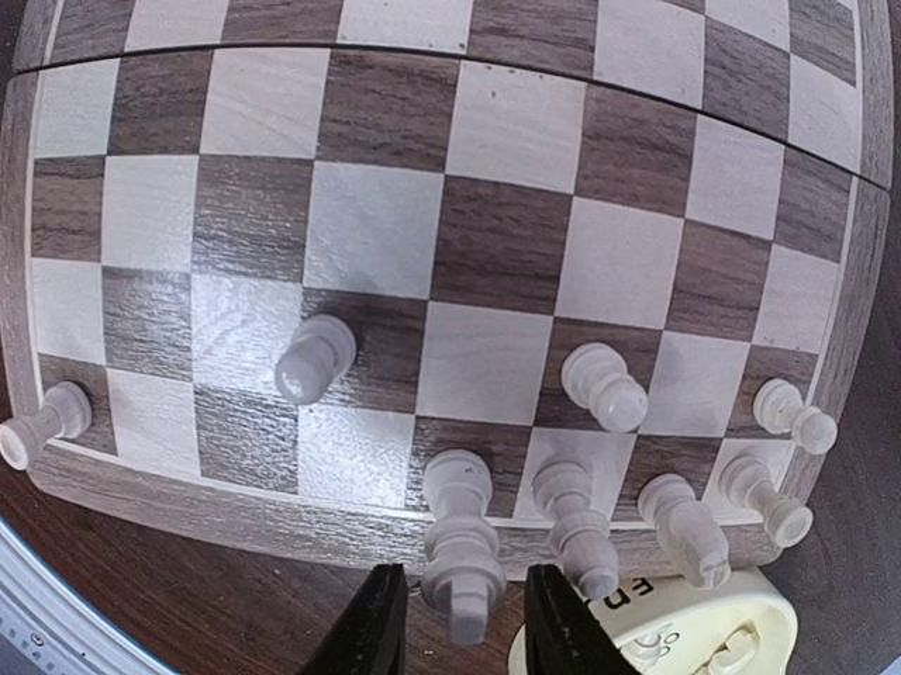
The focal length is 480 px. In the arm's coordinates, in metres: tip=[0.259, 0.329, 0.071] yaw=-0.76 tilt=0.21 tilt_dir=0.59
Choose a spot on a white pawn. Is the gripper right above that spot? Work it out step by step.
White pawn: at (599, 383)
Spot straight below the gripper: (464, 588)
Gap right in the image: about 0.031 m
Gap up in the image: about 0.040 m
Image right, in the arm's axes = (cos(yaw), sin(yaw)) = (cos(-0.76), sin(-0.76)) = (0.725, -0.689)
Image up, in the arm's axes = (-sin(yaw), cos(yaw)) = (0.689, 0.725)
Move = gap right * image right + gap up * image up = 0.031 * (0.725, -0.689) + 0.040 * (0.689, 0.725) = (0.050, 0.008) m
New position = tip + move = (0.259, 0.329) + (0.050, 0.008) = (0.309, 0.337) m
Length of the move = sqrt(0.050^2 + 0.008^2) = 0.051 m
Lined up (within 0.02 m)? 0.051 >= 0.02, so no
